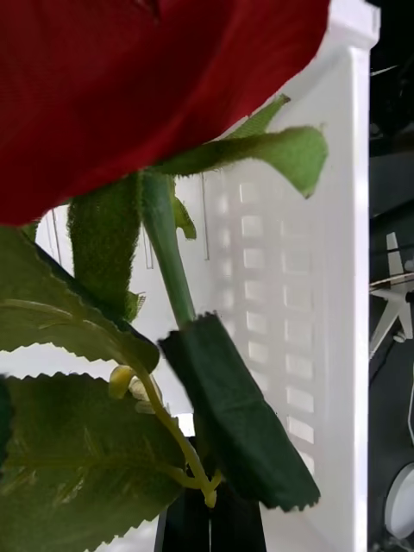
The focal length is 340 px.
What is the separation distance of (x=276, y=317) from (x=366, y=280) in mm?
71

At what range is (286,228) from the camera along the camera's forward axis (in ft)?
0.751

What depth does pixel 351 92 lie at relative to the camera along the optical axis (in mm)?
178

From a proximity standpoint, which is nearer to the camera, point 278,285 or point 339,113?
point 339,113

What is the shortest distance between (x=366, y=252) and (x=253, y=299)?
0.093m

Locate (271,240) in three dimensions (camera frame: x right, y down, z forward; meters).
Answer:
(0.049, -0.026, 0.242)

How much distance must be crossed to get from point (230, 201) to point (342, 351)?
13.4cm

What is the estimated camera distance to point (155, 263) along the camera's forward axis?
0.786 ft

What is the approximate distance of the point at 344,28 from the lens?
0.158 m

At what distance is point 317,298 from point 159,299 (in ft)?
0.354

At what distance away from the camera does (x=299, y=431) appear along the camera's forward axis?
0.250 m

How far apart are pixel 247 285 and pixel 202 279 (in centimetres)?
3.6

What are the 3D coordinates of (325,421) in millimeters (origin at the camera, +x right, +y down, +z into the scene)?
(84, 99, 231)

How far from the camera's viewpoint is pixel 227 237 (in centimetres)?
26.7

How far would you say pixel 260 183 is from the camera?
0.239m

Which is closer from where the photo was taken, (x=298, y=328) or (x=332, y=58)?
(x=332, y=58)

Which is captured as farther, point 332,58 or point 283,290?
point 283,290

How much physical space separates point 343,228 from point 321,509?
20.2cm

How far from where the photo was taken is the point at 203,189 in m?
0.253

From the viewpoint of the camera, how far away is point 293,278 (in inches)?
9.14

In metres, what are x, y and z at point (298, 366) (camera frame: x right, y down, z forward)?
(0.069, 0.064, 0.241)
